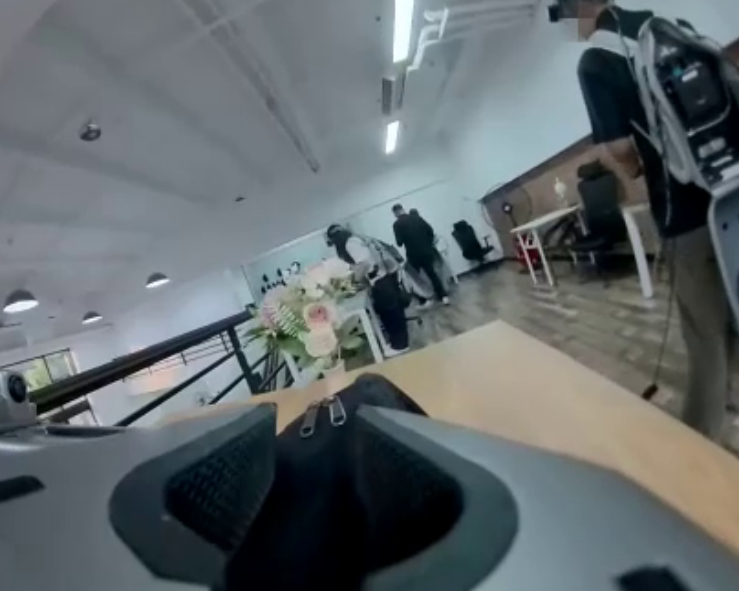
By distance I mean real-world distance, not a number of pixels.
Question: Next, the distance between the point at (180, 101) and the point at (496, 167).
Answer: ~461.5cm

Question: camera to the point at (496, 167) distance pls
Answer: Roughly 413.3cm from the viewpoint.

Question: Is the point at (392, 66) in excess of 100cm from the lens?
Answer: yes

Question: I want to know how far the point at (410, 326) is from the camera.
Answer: I'd say 386.2cm.

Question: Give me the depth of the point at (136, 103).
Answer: It's roughly 188.3cm from the lens.

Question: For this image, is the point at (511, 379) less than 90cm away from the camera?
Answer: yes

